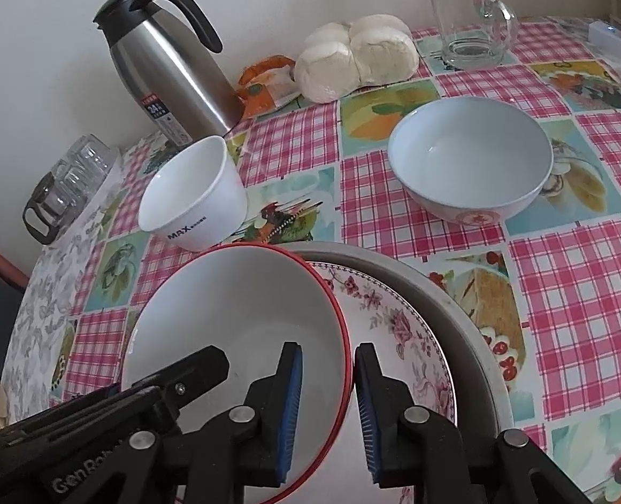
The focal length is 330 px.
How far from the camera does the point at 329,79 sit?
0.350 m

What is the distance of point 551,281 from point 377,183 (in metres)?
0.164

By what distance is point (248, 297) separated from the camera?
165 mm

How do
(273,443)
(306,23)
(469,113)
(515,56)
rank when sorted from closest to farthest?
(273,443) → (469,113) → (515,56) → (306,23)

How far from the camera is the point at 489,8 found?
242 millimetres

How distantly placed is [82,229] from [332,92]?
516 millimetres

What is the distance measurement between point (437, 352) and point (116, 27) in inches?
19.31

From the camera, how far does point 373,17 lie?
1.090 feet

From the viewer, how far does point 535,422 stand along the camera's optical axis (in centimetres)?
13.4

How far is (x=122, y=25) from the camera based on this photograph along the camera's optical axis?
0.299 meters

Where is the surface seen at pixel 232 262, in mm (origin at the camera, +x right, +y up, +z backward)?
(-37, -5, -154)

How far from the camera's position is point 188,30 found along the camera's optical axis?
0.357 metres

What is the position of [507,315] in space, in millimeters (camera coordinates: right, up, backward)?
(122, -39, -176)

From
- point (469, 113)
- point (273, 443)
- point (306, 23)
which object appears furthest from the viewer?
point (306, 23)

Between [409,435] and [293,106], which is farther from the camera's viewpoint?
[293,106]

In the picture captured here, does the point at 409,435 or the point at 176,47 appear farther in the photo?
the point at 176,47

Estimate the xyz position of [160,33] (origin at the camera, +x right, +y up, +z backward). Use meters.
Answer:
(-0.198, 0.288, -0.328)

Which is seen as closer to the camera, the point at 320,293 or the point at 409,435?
the point at 409,435

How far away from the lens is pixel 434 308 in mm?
151

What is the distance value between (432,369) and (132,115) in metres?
0.735

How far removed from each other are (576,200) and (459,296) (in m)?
0.128

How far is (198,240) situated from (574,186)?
337 millimetres

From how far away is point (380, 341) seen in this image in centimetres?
17.4
